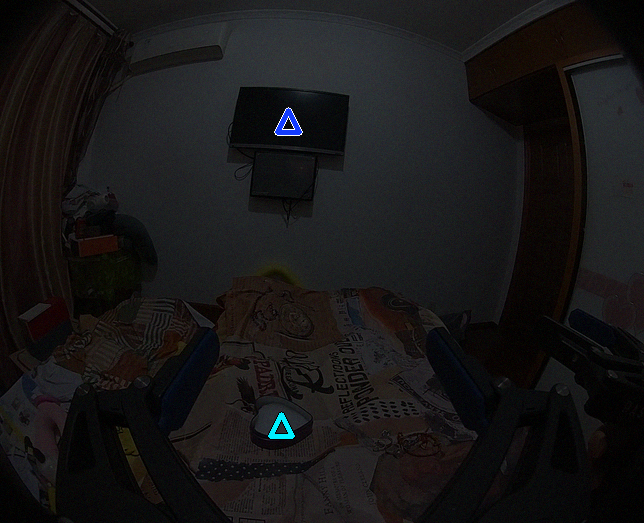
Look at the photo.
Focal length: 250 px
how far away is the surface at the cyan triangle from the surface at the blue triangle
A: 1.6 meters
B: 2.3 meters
A
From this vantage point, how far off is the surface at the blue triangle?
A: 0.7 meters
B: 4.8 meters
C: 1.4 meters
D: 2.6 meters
C
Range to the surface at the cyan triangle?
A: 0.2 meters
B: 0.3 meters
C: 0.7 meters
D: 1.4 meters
B
